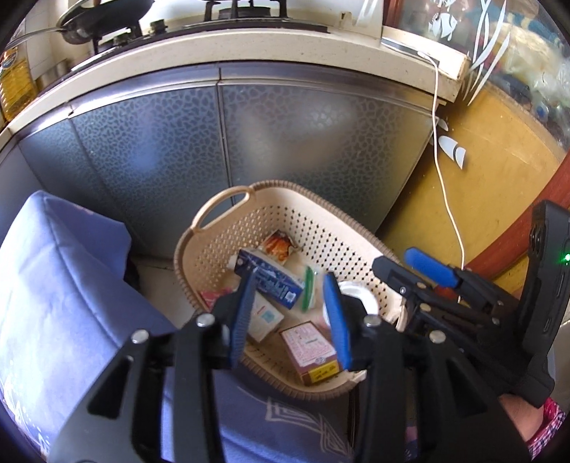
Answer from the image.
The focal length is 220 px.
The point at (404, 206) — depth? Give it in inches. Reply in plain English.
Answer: That's 18.3in.
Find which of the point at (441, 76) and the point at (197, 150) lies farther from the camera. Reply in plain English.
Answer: The more distant is the point at (197, 150).
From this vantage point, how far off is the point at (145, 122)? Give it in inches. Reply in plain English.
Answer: 12.3in from the camera.
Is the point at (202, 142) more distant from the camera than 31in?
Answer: no
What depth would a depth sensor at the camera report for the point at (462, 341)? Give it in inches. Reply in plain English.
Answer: Close to 2.8in.
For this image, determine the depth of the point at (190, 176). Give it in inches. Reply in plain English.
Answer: About 16.9in.
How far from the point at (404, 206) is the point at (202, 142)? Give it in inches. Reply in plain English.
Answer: They're about 17.8in apart.
